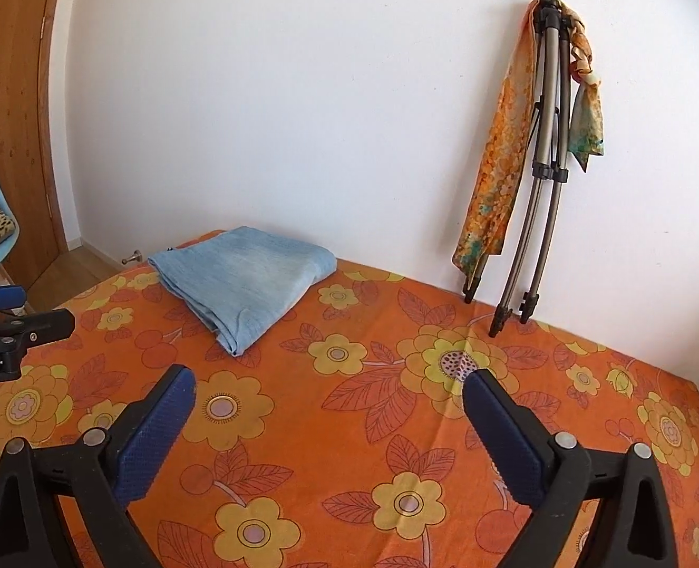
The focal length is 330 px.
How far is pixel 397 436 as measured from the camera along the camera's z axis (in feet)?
0.978

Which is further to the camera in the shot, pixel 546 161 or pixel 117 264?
pixel 117 264

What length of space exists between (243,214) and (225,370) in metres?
0.446

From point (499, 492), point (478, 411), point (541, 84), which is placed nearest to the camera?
point (478, 411)

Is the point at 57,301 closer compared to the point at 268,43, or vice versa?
the point at 268,43

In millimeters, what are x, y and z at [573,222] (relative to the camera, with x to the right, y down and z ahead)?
(354, -93, 418)

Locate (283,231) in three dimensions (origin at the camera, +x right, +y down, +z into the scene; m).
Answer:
(-0.138, -0.110, 0.670)

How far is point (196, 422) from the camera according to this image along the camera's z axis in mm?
281

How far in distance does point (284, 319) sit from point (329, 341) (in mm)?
76

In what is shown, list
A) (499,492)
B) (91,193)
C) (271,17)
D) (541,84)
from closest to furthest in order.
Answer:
1. (499,492)
2. (541,84)
3. (271,17)
4. (91,193)

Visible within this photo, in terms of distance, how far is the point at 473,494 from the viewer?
24.1 centimetres

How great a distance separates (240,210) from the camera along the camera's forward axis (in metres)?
0.699

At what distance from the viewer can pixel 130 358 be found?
1.115 feet

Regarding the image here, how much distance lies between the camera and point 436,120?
1.463 ft

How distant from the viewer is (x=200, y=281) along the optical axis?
1.475 ft

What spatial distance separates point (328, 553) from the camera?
189 mm

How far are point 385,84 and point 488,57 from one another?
0.175 meters

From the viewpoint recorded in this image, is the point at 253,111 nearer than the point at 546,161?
No

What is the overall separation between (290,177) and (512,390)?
1.736 ft

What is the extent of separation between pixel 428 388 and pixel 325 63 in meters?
0.533

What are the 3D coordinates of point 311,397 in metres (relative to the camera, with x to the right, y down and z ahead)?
(-0.040, 0.122, 0.333)

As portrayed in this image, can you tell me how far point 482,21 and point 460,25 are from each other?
0.036m

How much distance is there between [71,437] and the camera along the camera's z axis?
21.8 centimetres
